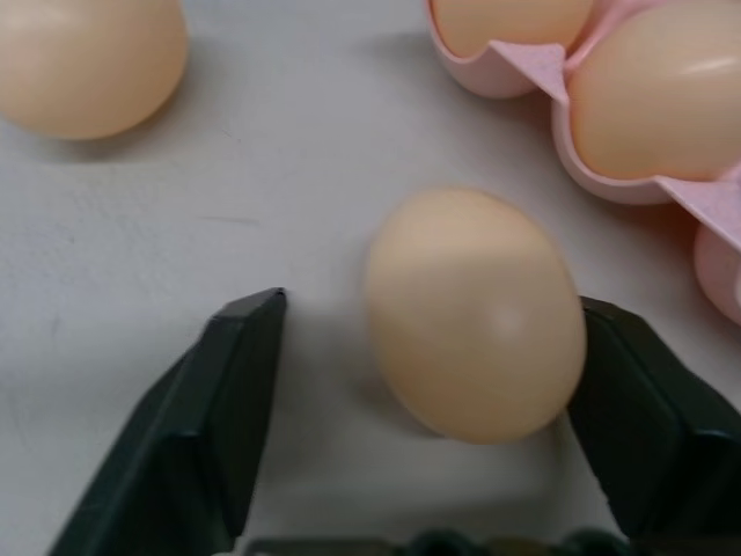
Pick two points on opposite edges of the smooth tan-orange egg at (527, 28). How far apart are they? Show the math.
Real size ≈ 3.2 cm
Endpoints: (438, 28), (581, 28)
Apparent size = 581 − 438 = 143 px
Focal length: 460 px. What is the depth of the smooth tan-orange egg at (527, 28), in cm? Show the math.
Distance from the camera = focal length × real size / apparent size = 460 × 3.2 / 143 = 10.3 cm
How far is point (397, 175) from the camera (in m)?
0.117
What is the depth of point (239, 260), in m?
0.105
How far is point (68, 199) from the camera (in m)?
0.108
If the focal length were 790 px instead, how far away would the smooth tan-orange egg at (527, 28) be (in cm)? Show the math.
Distance from the camera = focal length × real size / apparent size = 790 × 3.2 / 143 = 17.7 cm
